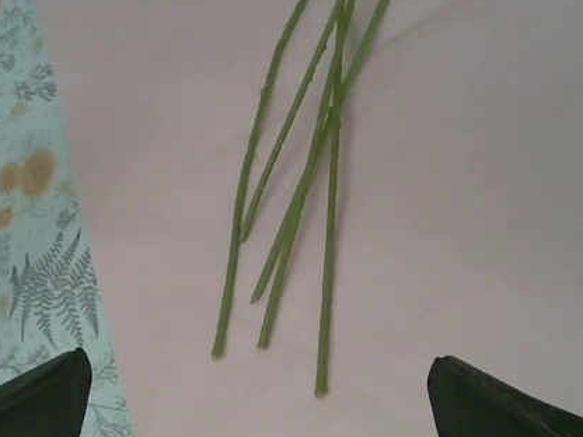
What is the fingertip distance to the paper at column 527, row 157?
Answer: The paper at column 527, row 157 lies roughly 0.221 m from the fingertips.
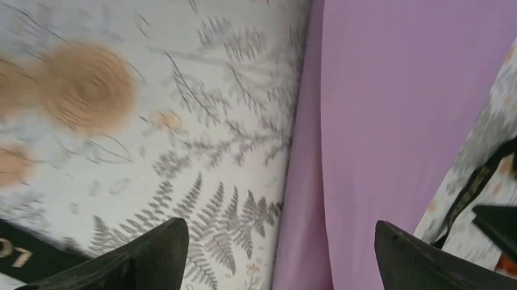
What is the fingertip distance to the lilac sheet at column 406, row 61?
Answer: The lilac sheet at column 406, row 61 lies roughly 0.170 m from the fingertips.
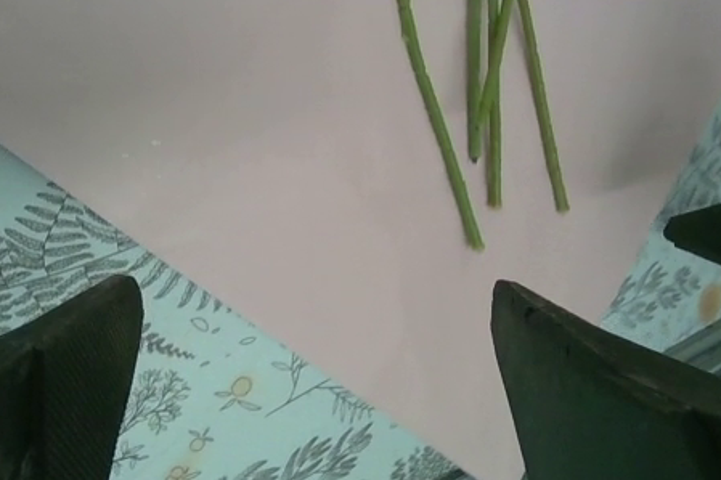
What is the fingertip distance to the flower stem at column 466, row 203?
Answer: The flower stem at column 466, row 203 lies roughly 0.175 m from the fingertips.
